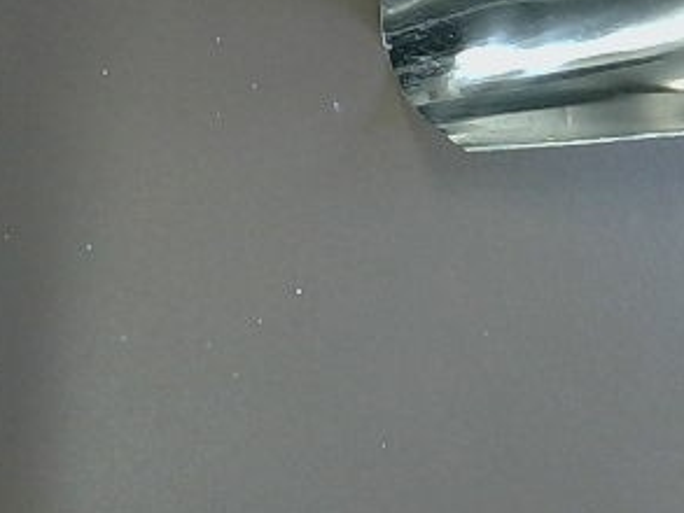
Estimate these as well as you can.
The camera sees the spot at pixel (260, 138) at a depth of 13.7 in.
The actual distance between the spot at pixel (96, 486) and the spot at pixel (283, 355) is close to 3.0 in.
The scene depth at the spot at pixel (283, 355) is 14.4 in.
The camera's distance to the spot at pixel (115, 423) comes out to 14.3 in.
